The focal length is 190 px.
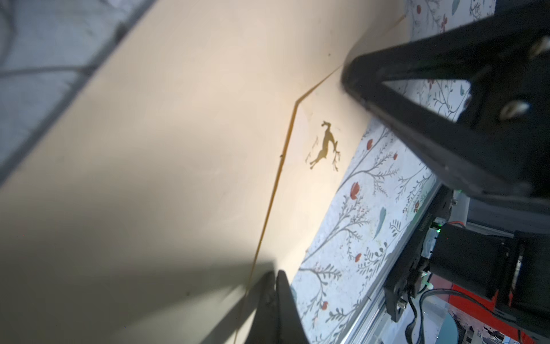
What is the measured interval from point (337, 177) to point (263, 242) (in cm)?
5.8

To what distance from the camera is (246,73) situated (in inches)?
2.61

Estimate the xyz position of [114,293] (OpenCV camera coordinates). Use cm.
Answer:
(-4.8, 3.4, 5.7)

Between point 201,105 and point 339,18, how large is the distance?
0.077 meters

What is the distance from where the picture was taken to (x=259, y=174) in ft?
0.261

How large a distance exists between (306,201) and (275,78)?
0.058 metres

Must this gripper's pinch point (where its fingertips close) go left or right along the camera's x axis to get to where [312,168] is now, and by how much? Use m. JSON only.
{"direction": "right", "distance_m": 0.020}

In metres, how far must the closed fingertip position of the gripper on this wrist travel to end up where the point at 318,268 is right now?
0.041

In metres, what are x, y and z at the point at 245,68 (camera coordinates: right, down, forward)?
(-0.010, -0.033, 0.065)

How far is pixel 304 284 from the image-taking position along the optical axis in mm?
118

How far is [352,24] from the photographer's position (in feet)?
0.315

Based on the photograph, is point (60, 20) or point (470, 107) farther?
point (470, 107)

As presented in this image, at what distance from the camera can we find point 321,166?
0.342 feet

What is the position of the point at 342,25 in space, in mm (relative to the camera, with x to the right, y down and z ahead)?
(32, -65, 92)

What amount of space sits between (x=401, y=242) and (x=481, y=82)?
0.565 feet

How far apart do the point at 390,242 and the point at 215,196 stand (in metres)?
0.194

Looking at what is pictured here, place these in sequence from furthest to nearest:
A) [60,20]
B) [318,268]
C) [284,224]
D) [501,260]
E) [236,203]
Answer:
[501,260] > [318,268] > [284,224] > [236,203] > [60,20]

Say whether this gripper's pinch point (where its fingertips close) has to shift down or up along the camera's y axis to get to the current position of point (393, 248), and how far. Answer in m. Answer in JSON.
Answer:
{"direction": "down", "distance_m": 0.023}

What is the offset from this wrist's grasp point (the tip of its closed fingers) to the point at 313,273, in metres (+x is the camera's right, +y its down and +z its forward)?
(0.025, 0.008, 0.027)

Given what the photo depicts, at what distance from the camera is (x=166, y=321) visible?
6.9cm

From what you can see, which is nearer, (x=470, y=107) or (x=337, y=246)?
(x=470, y=107)

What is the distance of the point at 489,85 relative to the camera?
0.086 metres

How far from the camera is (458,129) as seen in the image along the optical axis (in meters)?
0.076

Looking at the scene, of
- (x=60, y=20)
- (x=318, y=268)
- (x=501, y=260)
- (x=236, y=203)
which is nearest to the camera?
(x=60, y=20)

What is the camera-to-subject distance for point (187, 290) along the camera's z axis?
0.072 metres

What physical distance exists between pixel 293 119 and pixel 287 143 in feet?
0.034

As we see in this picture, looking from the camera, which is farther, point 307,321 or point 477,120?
point 307,321
